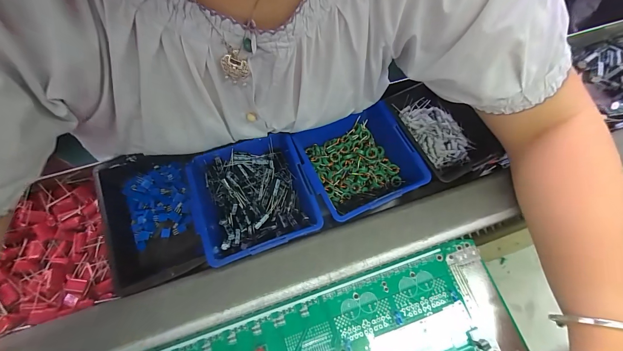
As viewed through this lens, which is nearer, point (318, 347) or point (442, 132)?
point (318, 347)

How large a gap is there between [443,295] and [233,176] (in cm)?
25.1

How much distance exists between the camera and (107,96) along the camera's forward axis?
8.30 inches

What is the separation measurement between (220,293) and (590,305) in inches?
12.08

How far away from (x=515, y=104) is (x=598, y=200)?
0.099 m

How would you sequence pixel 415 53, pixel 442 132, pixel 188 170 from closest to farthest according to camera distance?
pixel 415 53 → pixel 188 170 → pixel 442 132

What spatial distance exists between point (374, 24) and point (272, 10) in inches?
3.18

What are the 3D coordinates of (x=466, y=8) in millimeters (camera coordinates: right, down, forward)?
(111, -120, 206)

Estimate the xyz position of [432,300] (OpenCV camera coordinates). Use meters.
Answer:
(0.118, 0.122, 0.280)

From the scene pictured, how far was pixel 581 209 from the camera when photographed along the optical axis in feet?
0.769

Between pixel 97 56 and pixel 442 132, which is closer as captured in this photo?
pixel 97 56

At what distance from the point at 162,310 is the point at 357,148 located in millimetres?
268

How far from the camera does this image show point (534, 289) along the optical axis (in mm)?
391

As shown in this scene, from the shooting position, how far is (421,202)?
12.08 inches

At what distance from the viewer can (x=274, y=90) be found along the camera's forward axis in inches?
10.09

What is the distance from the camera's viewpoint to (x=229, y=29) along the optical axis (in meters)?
0.207

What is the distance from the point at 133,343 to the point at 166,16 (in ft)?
0.868

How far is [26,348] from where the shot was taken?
244 mm

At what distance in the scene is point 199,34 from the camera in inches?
7.98

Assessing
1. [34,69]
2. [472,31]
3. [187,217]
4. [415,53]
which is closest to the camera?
[34,69]

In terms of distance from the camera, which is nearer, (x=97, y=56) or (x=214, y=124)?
(x=97, y=56)

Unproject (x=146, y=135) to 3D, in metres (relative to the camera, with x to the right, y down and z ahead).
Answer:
(-0.151, -0.037, 0.263)

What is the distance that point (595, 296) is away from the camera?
0.224 meters
